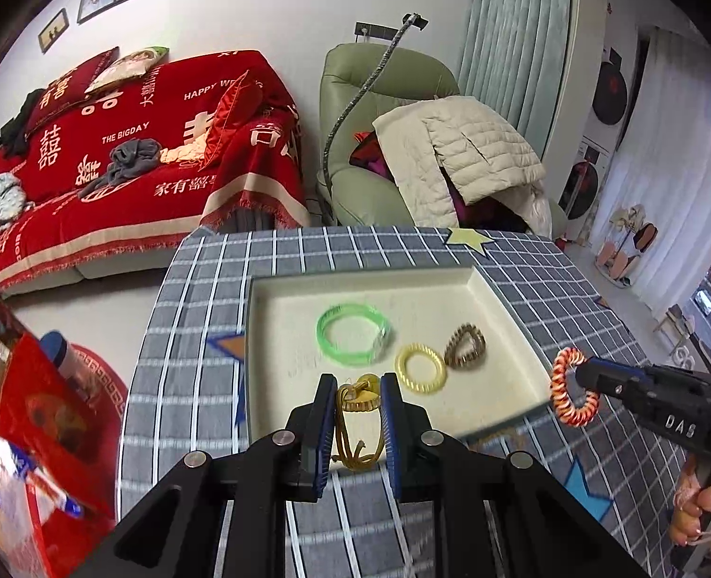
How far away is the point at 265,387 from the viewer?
0.24 metres

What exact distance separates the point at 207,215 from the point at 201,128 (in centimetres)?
67.0

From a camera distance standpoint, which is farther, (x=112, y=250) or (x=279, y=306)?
(x=112, y=250)

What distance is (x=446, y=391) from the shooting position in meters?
0.26

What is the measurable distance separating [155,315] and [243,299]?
11.4 cm

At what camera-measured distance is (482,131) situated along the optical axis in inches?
26.48

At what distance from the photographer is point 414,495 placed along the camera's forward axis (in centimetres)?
5.8

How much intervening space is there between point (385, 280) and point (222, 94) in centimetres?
138.5

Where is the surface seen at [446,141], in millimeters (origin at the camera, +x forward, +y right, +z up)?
(682, 240, 398)

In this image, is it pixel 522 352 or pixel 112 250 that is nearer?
pixel 522 352

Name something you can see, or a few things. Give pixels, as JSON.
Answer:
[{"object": "pale yellow coil ring", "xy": [421, 368]}, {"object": "brown coil ring", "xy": [465, 347]}, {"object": "clear green bangle", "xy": [354, 334]}, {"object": "yellow cord bracelet", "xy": [356, 429]}]

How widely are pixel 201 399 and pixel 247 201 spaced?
0.72 meters

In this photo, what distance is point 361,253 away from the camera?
42.5 centimetres

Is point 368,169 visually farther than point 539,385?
Yes

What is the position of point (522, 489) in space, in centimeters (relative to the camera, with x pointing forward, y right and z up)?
(4.7, 3.9, -4.6)

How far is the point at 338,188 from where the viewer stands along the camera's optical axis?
80.0cm

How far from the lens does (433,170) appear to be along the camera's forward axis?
69.5cm

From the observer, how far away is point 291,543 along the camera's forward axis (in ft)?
0.48
